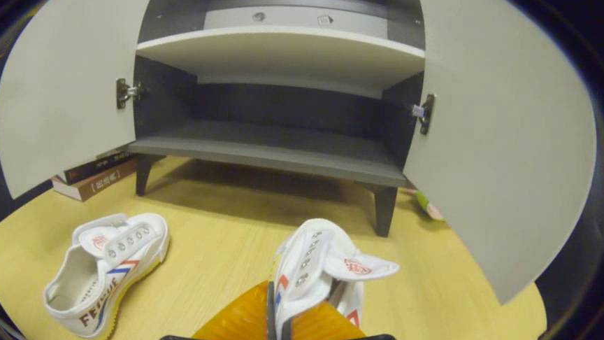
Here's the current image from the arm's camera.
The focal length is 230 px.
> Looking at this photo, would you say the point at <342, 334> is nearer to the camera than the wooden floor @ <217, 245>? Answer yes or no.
yes
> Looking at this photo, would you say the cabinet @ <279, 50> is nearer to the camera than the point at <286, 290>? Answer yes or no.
no
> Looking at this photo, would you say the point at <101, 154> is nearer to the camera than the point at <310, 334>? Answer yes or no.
no
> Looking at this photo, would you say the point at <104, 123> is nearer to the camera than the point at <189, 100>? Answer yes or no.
yes
